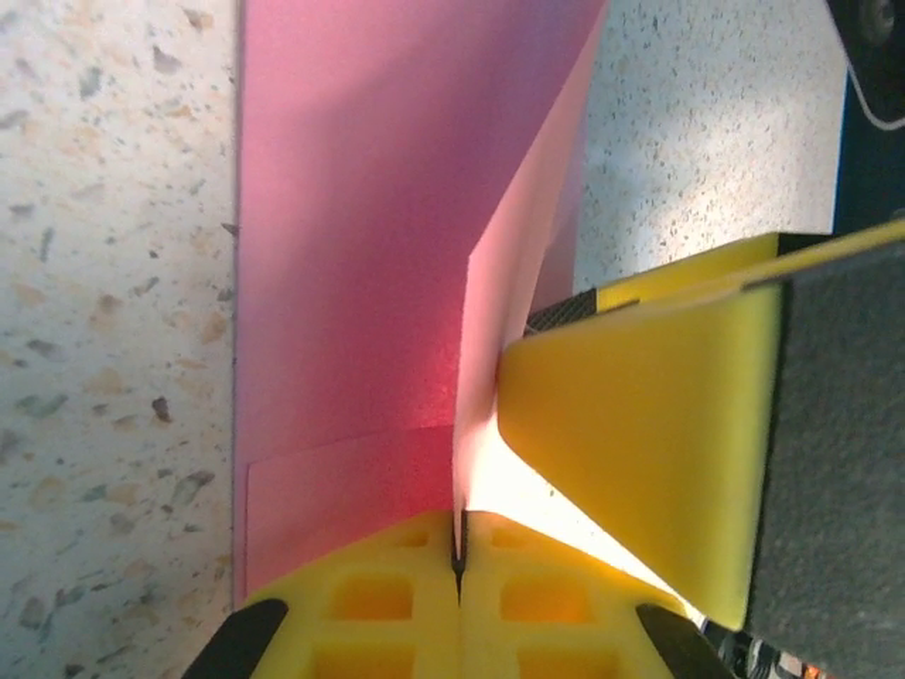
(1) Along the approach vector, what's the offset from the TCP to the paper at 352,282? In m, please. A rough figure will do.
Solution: 0.02 meters
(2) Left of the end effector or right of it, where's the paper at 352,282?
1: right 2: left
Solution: 2
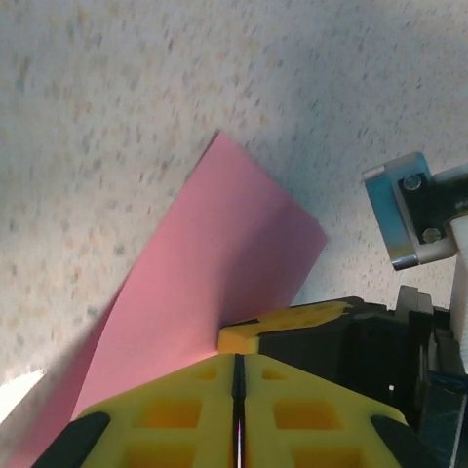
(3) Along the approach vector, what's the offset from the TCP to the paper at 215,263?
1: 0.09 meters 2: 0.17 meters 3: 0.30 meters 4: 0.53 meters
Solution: 1
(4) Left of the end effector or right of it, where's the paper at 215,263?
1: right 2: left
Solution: 2
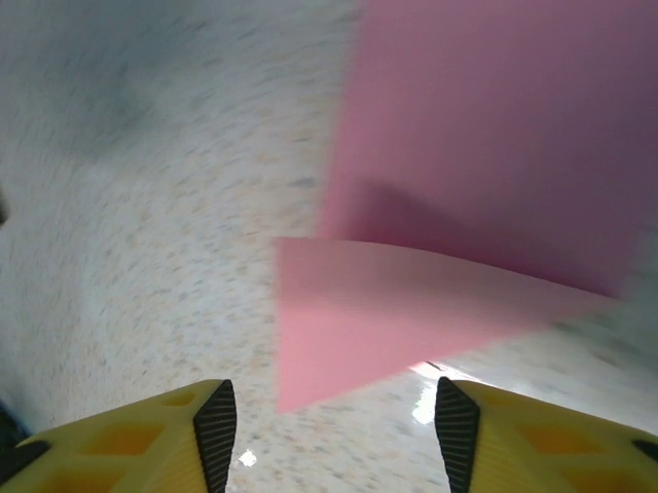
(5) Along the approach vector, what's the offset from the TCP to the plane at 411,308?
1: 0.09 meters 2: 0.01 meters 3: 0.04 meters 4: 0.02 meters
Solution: 3
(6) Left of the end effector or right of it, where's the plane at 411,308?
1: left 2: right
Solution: 2
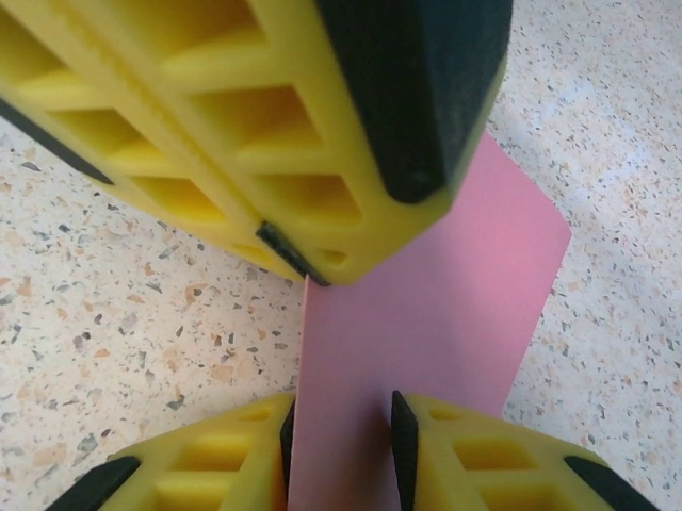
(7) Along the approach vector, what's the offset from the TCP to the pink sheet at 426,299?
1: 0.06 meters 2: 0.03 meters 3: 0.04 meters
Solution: 2
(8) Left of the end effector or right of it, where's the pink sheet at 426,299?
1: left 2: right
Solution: 2
